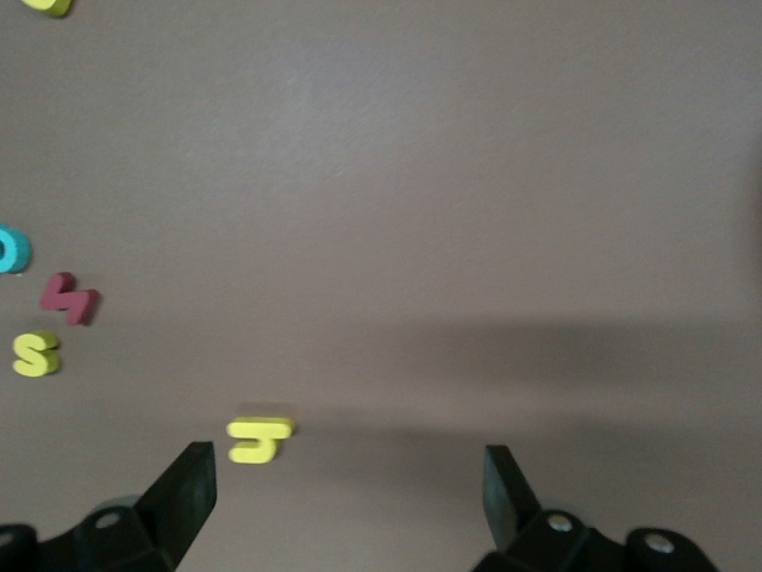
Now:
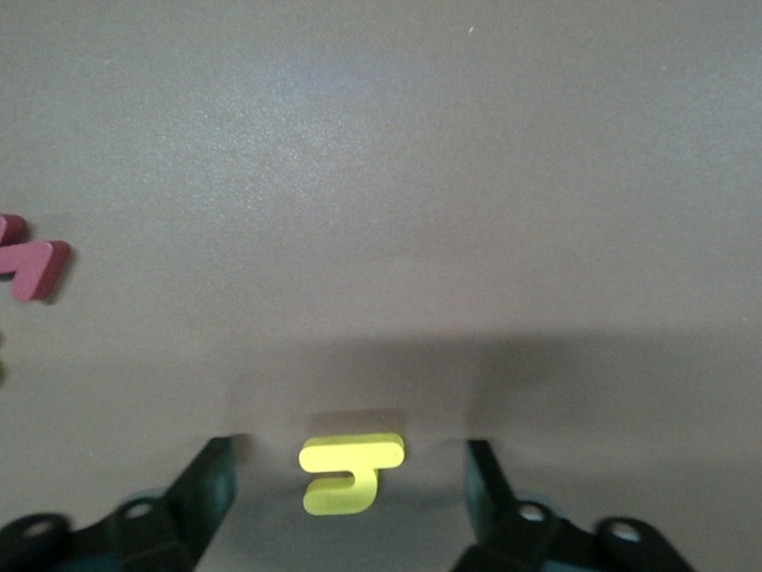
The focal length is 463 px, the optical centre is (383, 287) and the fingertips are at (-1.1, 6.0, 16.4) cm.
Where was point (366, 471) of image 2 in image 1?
[266, 439]
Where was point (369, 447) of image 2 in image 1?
[270, 424]
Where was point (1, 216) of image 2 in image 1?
[58, 274]
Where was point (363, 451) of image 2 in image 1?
[266, 426]
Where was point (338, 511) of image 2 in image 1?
[251, 461]
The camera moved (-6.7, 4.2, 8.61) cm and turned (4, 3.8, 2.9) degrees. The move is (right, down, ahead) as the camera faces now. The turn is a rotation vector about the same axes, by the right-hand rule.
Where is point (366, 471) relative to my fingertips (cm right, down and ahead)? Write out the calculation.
Match in image 1: (266, 439)
Lens distortion: small
Without the rotation = (266, 439) rotated by (-4, -3.8, -2.9) degrees = (238, 486)
Disparity in x = 238 - 366 = -128 px
Pixels from centre = 238 - 383 = -145 px
Depth = (focal length * move right - pixels from centre * move ahead) / disparity = (463 * (-6.7) - (-145) * 8.61) / (-128) = (-3102.1 - (-1248.45)) / (-128) = -1853.65 / (-128) = 14.5 cm
Right of the camera = (x - centre x) * depth / focal length = (366 - 383) * 14.5 / 463 = -0.5 cm
Down from the camera = (y - centre y) * depth / focal length = (471 - 287) * 14.5 / 463 = 5.8 cm
From the fingertips = (right, down, depth) - fingertips = (-0.5, 5.8, 14.5) - (-1.1, 6.0, 16.4) = (0.6, -0.2, -1.9) cm
Would the fingertips close on that exact spot? yes
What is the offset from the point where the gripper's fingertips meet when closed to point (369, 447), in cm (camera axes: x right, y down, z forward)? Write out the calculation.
Match in image 1: (270, 424)
Lens distortion: small
Without the rotation = (270, 424) rotated by (-4, -3.8, -2.9) degrees = (242, 470)
Disparity in x = 242 - 369 = -127 px
Pixels from centre = 242 - 383 = -141 px
Depth = (focal length * move right - pixels from centre * move ahead) / disparity = (463 * (-6.7) - (-141) * 8.61) / (-127) = (-3102.1 - (-1214.01)) / (-127) = -1888.09 / (-127) = 14.9 cm
Right of the camera = (x - centre x) * depth / focal length = (369 - 383) * 14.9 / 463 = -0.5 cm
Down from the camera = (y - centre y) * depth / focal length = (447 - 287) * 14.9 / 463 = 5.1 cm
From the fingertips = (right, down, depth) - fingertips = (-0.5, 5.1, 14.9) - (-1.1, 6.0, 16.4) = (0.6, -0.9, -1.5) cm
Would the fingertips close on that exact spot? yes
